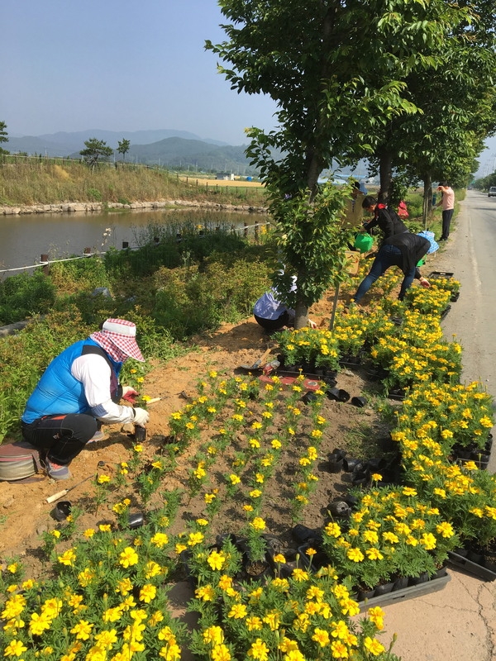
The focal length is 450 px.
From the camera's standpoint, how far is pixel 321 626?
200 centimetres

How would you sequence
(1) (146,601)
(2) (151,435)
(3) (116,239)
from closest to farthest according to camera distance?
(1) (146,601)
(2) (151,435)
(3) (116,239)

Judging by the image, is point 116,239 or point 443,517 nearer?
point 443,517

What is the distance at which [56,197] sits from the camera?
1105 inches

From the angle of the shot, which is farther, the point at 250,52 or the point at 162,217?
the point at 162,217

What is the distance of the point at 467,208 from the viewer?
39.4 m

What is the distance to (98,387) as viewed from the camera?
331 centimetres

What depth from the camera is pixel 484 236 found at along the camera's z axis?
1788cm

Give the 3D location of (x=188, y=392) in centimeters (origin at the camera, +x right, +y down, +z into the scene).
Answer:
(-62, 63, 466)

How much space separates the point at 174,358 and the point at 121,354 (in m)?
2.49

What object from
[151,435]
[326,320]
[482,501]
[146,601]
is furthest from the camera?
[326,320]

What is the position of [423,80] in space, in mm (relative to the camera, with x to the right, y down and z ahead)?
(3526, -5019, 9094)

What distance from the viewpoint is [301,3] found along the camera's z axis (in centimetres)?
496

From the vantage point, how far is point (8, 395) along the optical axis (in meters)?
4.37

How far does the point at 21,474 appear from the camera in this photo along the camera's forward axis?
11.2 ft

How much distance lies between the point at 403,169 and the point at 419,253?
704 centimetres

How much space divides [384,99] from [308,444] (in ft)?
11.5

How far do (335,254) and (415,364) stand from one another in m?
1.55

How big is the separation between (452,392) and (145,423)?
2.82 meters

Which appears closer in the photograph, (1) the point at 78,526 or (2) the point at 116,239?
(1) the point at 78,526

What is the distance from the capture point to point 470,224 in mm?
23266

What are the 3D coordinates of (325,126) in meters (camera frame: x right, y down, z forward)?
(0.82, -2.18, 4.83)

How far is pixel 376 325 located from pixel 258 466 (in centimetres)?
283
